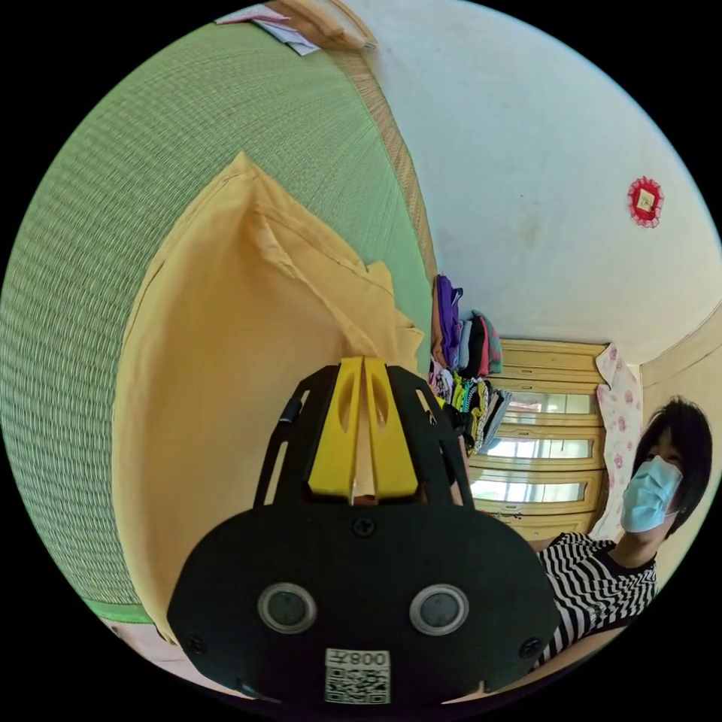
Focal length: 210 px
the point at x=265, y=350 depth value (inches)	6.9
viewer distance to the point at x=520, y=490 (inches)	64.3
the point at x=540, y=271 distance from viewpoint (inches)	40.9
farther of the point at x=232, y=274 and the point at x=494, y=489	point at x=494, y=489
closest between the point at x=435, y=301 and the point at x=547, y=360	point at x=435, y=301
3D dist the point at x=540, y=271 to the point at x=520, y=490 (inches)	81.9
